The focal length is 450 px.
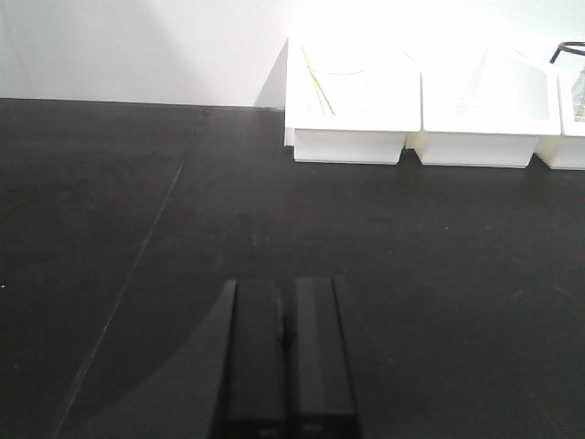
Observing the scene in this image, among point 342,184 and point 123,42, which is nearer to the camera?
point 342,184

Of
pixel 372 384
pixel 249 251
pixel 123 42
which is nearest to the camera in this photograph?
pixel 372 384

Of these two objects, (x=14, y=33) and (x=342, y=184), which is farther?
(x=14, y=33)

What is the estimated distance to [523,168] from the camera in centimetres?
55.5

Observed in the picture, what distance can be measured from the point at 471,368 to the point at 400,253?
12.3 centimetres

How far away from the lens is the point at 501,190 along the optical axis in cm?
50.8

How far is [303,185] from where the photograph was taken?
0.510m

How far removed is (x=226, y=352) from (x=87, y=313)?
291mm

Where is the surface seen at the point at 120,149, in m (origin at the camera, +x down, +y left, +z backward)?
(-0.066, 0.207, -0.581)

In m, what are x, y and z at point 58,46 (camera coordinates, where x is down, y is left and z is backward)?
(-0.236, 0.342, -0.695)

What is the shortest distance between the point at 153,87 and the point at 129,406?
0.718m

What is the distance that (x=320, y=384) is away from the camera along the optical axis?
7.8 cm

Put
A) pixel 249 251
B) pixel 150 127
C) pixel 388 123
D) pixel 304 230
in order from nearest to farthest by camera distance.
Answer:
pixel 249 251 < pixel 304 230 < pixel 388 123 < pixel 150 127

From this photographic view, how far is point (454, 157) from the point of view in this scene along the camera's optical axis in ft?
1.809

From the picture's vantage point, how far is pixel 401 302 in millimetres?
353

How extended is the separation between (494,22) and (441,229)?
402mm

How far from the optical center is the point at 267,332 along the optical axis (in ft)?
0.303

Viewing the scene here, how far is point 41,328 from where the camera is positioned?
32.2 centimetres

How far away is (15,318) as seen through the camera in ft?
1.079

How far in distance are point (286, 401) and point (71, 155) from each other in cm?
55.8

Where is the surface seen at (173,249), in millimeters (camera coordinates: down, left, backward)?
(43, 97, -405)

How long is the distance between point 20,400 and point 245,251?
196 mm

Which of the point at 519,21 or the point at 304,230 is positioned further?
the point at 519,21
